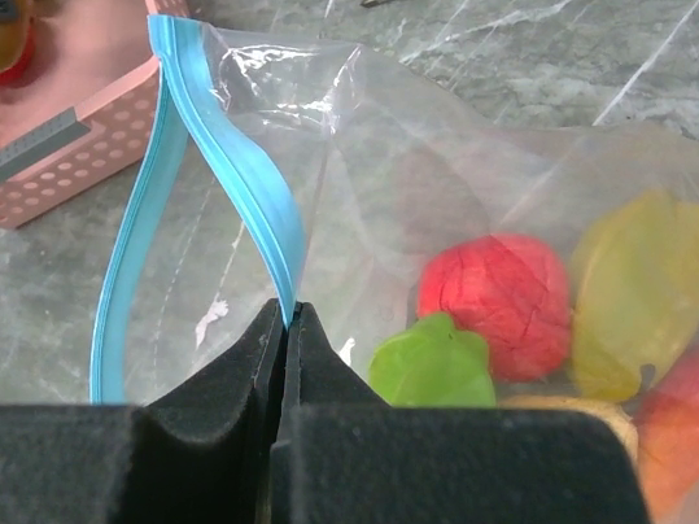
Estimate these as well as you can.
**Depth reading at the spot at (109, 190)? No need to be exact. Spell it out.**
thirty-eight centimetres

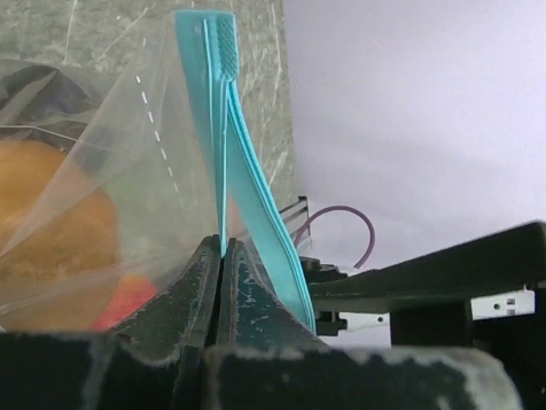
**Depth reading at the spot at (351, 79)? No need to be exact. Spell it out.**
seventy-six centimetres

